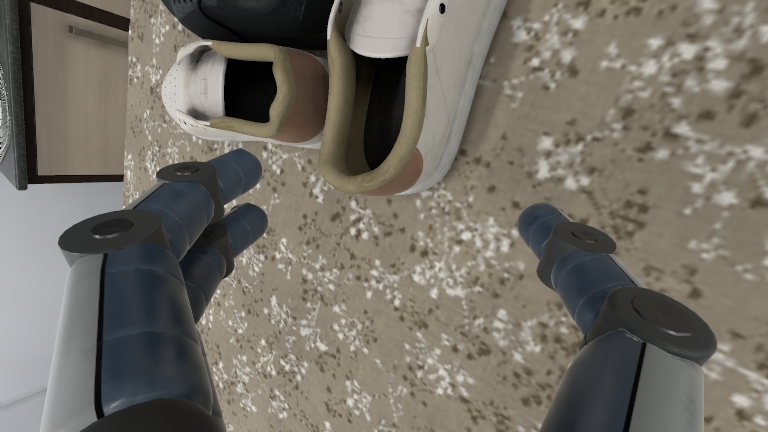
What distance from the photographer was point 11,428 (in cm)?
117.7

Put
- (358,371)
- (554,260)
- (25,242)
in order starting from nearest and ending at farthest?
(554,260) → (358,371) → (25,242)

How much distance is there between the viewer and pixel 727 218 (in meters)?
0.19

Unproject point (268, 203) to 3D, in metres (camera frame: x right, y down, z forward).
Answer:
(-0.141, -0.015, 0.390)

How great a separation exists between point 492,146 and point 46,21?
1.04 meters

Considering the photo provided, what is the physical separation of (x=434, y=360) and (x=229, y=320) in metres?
0.32

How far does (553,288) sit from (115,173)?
1.20 m

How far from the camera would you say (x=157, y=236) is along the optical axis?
0.229 ft

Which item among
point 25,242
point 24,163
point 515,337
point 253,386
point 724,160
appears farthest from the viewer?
point 25,242

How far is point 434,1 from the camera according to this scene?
0.17m

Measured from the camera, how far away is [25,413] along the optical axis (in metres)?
1.23

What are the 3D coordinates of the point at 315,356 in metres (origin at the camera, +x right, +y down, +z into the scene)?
(-0.081, 0.167, 0.378)

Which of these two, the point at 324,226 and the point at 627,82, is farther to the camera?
the point at 324,226

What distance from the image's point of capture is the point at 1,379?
3.922ft

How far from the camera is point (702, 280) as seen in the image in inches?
7.76

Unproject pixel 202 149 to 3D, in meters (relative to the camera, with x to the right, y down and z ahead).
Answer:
(-0.253, -0.093, 0.444)

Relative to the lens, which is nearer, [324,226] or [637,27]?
[637,27]

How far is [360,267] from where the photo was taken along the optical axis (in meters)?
0.33

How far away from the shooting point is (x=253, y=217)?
12.5 centimetres

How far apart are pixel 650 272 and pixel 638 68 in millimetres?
131

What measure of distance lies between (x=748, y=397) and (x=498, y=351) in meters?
0.14

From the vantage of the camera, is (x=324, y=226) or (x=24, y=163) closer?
(x=324, y=226)

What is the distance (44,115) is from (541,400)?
1.15 meters
